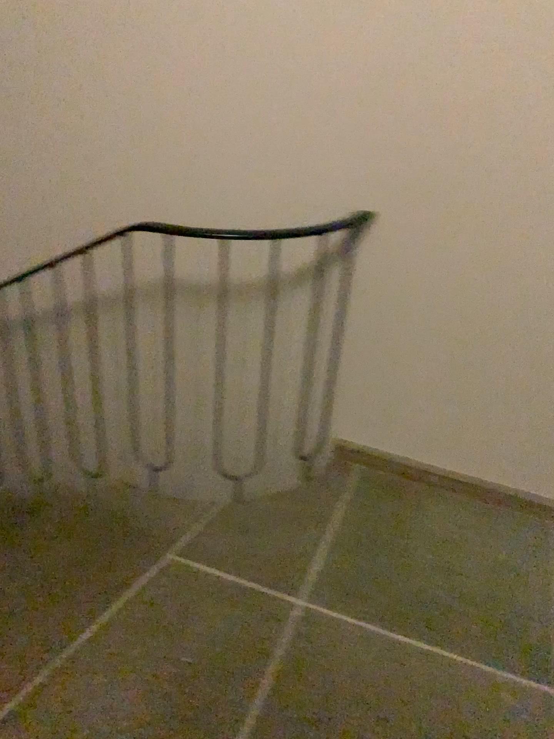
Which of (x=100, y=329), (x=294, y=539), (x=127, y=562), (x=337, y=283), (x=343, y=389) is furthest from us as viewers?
(x=100, y=329)

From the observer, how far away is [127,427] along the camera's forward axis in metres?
2.62

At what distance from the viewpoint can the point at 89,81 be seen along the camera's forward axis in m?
2.01

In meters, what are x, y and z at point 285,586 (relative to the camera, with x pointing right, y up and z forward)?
(0.03, -0.63, 1.73)

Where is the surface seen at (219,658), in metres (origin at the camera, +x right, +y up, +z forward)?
(-0.14, -0.73, 1.52)

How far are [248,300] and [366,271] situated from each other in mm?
443

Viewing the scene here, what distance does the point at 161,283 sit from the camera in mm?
2254

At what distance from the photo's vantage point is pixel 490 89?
1.62 m

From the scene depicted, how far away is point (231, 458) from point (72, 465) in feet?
2.55

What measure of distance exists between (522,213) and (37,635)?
5.60 feet

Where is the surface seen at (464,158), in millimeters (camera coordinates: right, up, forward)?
(526, 565, 1715)

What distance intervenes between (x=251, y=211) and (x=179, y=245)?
0.31 metres

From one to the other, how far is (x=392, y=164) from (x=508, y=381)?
30.1 inches

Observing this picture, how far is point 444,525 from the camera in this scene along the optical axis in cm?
200

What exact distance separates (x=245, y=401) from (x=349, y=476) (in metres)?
0.48

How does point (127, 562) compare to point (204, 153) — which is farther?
point (204, 153)

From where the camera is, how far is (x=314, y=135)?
183 cm

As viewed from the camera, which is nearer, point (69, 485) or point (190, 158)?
point (190, 158)

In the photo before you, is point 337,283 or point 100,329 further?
point 100,329

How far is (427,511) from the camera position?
6.72ft

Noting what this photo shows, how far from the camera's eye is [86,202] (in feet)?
7.27

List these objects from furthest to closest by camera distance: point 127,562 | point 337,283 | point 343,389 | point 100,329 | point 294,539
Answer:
point 100,329 → point 343,389 → point 337,283 → point 294,539 → point 127,562

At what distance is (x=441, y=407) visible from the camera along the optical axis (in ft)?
6.81
